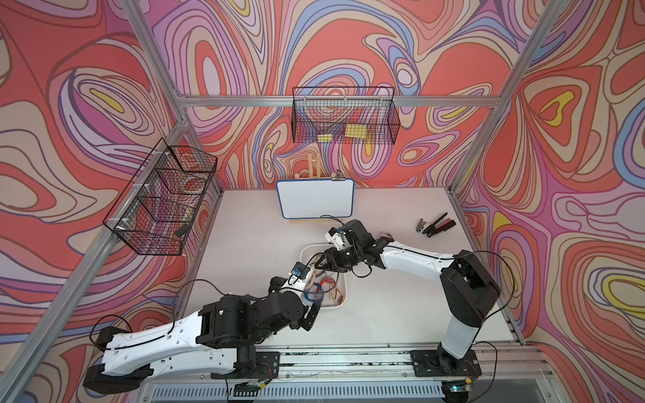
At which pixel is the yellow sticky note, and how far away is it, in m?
(359, 130), 0.913 m
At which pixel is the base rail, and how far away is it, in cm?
(379, 374), 74.2 cm
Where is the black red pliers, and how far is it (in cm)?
(430, 229), 103.4 cm
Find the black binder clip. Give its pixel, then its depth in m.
(338, 177), 0.917 m
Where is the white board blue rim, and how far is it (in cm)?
(298, 198), 98.8 cm
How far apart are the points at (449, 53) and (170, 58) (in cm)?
92.0
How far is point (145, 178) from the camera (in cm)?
73.2
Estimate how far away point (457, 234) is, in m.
1.06
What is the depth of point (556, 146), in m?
0.70
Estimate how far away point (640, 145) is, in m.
0.52
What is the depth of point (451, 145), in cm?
108.0
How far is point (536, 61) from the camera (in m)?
0.78
